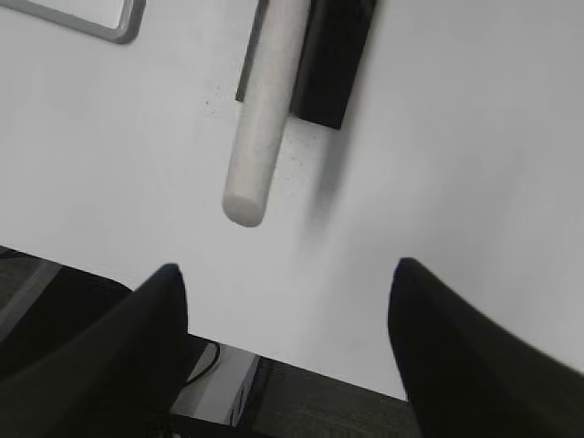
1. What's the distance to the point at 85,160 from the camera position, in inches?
approx. 13.4 in
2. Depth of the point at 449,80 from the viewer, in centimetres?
approx. 31.3 cm
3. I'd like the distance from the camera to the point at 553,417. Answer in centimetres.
approx. 6.1 cm
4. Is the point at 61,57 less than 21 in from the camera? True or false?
true
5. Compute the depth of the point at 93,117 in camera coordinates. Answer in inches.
approx. 13.2 in
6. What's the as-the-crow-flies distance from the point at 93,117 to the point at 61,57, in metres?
approx. 0.047 m
